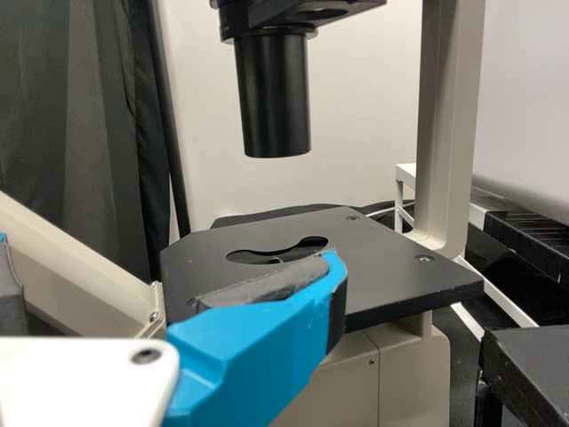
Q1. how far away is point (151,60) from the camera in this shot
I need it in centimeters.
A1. Around 91.8 cm.

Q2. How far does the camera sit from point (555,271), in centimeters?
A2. Approximately 33.4 cm.

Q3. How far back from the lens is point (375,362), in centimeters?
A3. Close to 28.3 cm.

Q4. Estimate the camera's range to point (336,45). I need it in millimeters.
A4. Roughly 907 mm.

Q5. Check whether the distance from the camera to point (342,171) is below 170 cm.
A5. Yes

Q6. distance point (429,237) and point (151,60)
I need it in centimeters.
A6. 80.1 cm or so.

